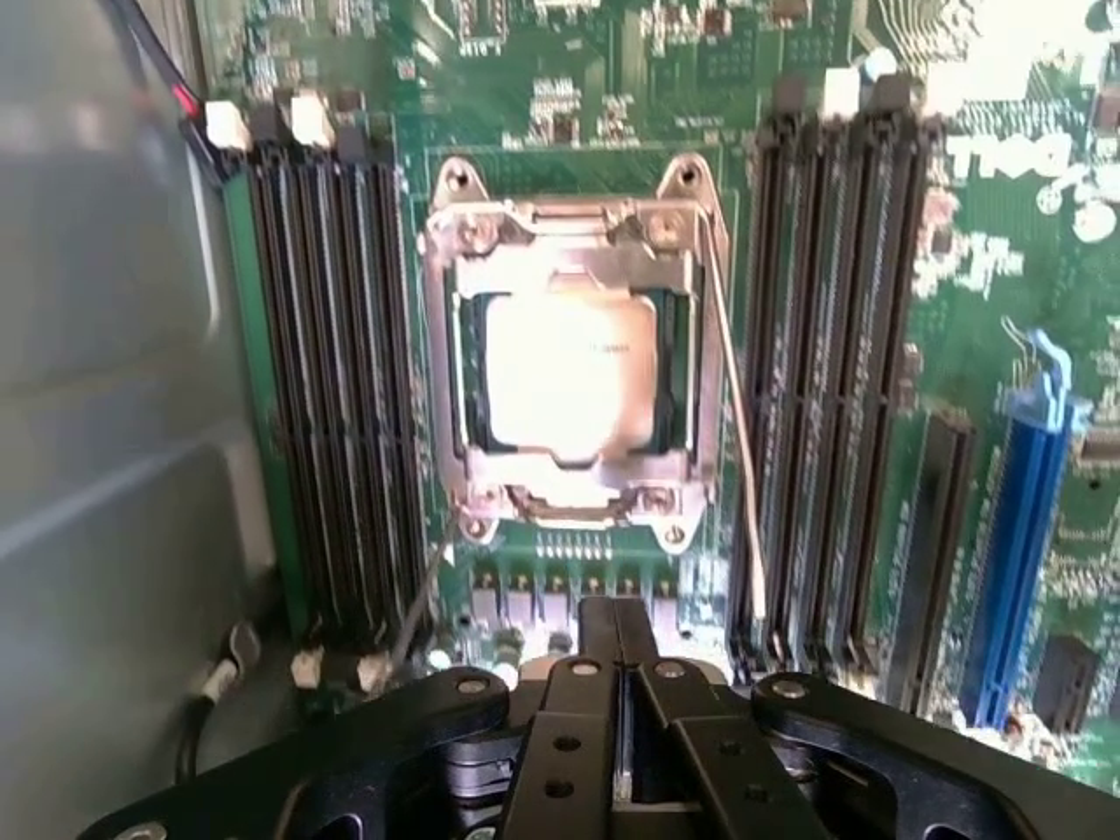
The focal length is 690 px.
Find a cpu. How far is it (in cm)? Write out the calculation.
Position in the image: (569, 368)
Edges: (571, 291), (571, 466)
Size in the image = 466 - 291 = 175 px
Actual size: about 4.5 cm
Distance = focal length * actual size / size in the image = 690 * 4.5 / 175 = 17.7 cm
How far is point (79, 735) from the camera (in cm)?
14.1
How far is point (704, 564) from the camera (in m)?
0.195
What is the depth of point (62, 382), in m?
0.133
